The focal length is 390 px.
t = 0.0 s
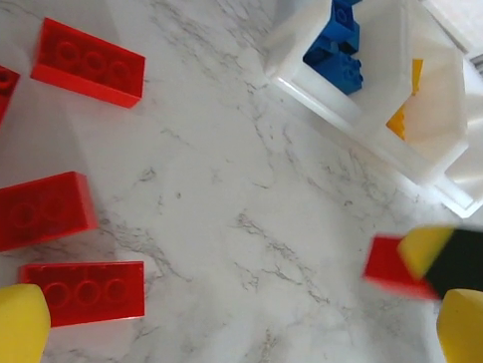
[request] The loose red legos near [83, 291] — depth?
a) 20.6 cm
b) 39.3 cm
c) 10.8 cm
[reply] a) 20.6 cm
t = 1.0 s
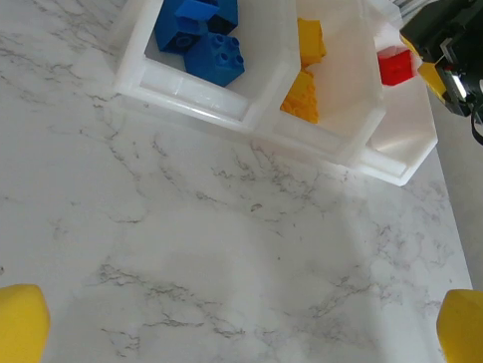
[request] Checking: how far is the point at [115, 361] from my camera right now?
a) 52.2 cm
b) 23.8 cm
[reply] b) 23.8 cm
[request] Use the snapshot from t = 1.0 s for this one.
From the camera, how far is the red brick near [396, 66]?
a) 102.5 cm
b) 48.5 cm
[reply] b) 48.5 cm
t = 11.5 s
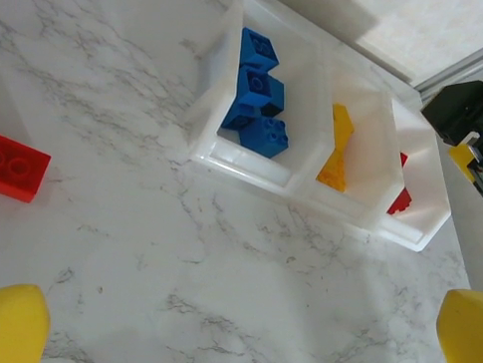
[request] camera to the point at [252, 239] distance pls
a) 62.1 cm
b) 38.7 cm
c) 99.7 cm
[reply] b) 38.7 cm
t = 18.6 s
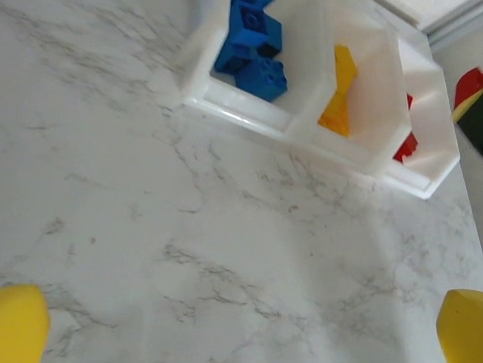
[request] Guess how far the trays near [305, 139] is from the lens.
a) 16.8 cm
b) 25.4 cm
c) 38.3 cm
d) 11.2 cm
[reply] c) 38.3 cm
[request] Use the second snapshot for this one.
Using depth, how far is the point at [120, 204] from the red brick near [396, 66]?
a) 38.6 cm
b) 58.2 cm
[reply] a) 38.6 cm
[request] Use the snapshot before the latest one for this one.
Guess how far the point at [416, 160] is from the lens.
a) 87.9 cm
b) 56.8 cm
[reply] b) 56.8 cm
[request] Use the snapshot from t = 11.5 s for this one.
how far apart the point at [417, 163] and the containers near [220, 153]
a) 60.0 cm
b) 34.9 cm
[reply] b) 34.9 cm
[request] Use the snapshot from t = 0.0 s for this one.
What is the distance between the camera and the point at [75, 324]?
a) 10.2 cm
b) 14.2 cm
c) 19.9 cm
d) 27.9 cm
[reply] c) 19.9 cm
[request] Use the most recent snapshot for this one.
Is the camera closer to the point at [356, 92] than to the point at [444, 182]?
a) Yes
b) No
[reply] a) Yes
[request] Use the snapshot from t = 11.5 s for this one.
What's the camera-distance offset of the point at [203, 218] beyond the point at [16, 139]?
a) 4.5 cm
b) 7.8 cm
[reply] b) 7.8 cm
